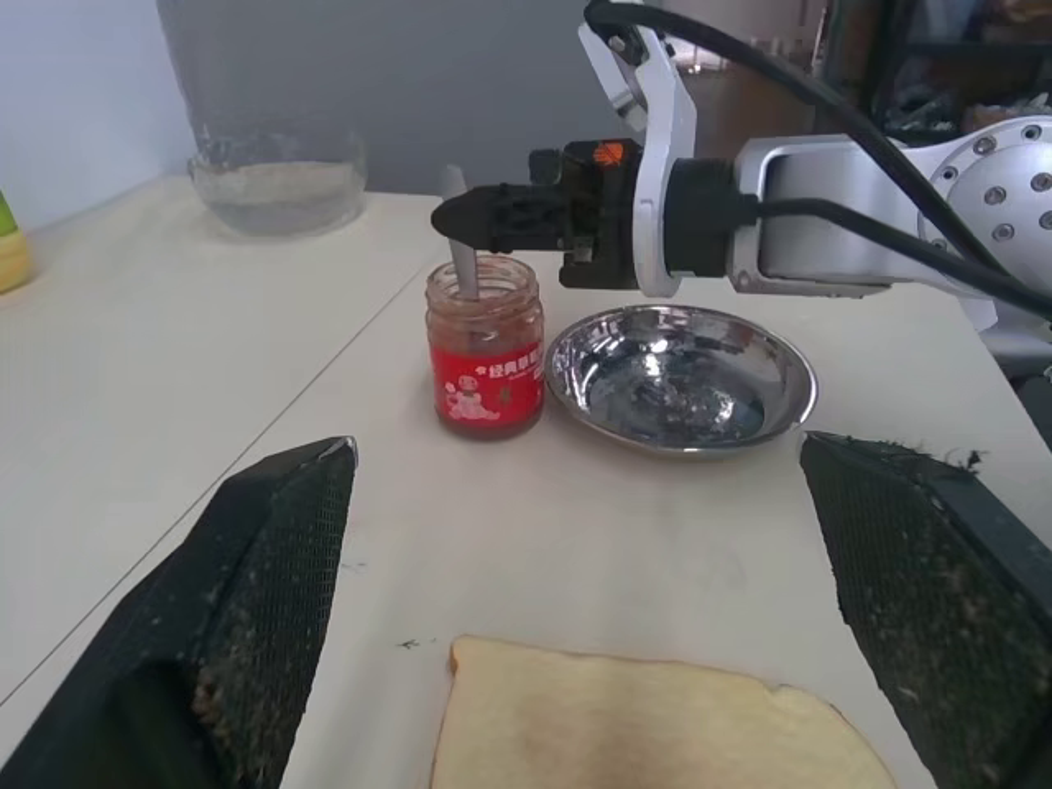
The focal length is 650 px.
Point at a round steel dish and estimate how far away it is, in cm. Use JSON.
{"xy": [669, 378], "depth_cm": 36.7}
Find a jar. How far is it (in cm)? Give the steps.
Position in the image: (487, 337)
Edge pixels: (431, 347), (541, 347)
Apparent size = 541 - 431 = 110 px
Physical size ≈ 5.3 cm
Depth = focal length × physical size / apparent size = 650 × 5.3 / 110 = 31.3 cm
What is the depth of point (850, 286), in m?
0.231
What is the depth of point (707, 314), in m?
0.385
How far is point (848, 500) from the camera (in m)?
0.085
